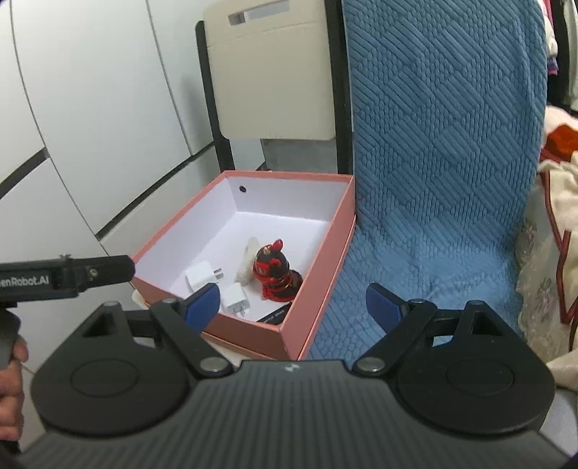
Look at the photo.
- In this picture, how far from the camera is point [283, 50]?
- roughly 17.4 in
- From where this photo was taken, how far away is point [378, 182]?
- roughly 19.3 in
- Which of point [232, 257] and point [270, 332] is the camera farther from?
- point [232, 257]
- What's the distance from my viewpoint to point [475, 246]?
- roughly 17.4 in
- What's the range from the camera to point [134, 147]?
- roughly 22.1 in
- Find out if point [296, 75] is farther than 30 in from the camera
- no
